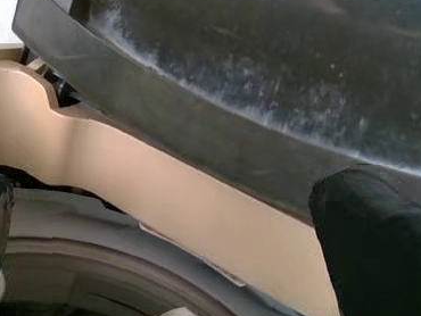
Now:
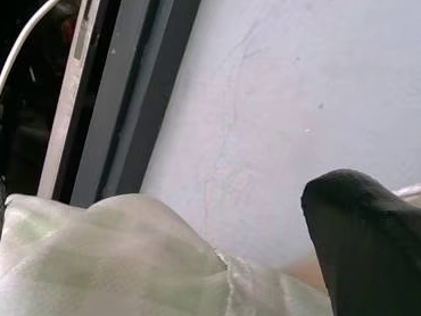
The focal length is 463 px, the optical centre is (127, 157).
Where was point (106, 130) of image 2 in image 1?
out of view
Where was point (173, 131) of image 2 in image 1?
out of view
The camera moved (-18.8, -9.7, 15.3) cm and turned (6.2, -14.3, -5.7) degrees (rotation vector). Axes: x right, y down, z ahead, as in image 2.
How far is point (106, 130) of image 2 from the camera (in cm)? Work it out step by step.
Match in image 1: out of view, so can't triangulate
Estimated depth: about 64.9 cm
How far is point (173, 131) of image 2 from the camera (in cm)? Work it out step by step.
Match in image 1: out of view, so can't triangulate
Estimated depth: about 64.2 cm
